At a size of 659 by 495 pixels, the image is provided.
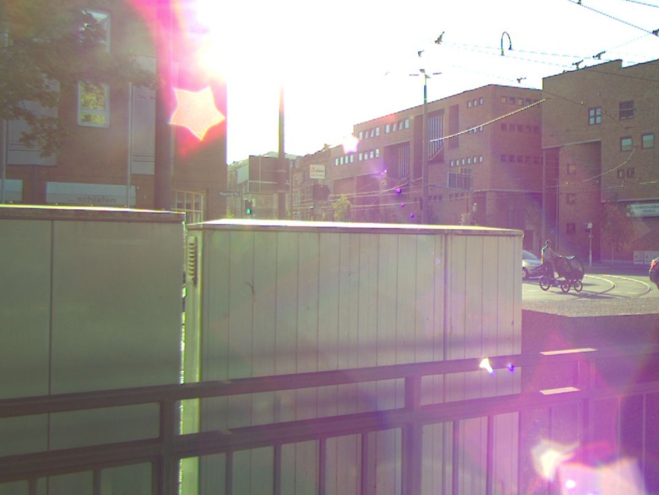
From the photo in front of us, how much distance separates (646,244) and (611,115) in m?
14.1

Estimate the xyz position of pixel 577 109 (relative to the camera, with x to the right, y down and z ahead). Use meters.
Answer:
(28.16, -15.02, 69.98)

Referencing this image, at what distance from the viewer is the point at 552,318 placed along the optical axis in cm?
1280

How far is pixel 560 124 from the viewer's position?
72007mm

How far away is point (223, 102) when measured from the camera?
1136 inches

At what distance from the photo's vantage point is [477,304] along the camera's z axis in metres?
15.8

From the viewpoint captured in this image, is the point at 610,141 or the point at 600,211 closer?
the point at 600,211

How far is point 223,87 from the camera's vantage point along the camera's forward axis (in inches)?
1136

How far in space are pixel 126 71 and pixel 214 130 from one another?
1493 centimetres

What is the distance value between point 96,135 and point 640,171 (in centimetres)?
5478

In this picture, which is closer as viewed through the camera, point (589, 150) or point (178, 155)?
point (178, 155)

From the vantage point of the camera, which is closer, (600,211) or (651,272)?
(651,272)

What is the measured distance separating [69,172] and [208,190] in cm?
520

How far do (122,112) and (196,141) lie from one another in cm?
302

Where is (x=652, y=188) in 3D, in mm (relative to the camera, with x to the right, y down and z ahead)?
(32937, -5755, 61786)

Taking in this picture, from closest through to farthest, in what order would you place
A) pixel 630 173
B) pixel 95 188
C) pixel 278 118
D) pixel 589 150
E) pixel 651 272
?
pixel 651 272 → pixel 95 188 → pixel 278 118 → pixel 630 173 → pixel 589 150

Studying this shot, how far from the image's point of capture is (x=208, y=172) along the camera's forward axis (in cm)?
2867

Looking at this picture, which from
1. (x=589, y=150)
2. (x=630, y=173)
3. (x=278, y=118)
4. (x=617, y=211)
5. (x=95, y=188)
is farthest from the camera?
(x=589, y=150)

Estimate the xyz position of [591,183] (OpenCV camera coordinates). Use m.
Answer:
(29.84, -6.97, 69.95)

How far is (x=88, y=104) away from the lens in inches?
1071

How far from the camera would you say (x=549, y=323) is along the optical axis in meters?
12.0

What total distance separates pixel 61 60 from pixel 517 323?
39.6 ft

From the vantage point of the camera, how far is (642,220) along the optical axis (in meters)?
62.8
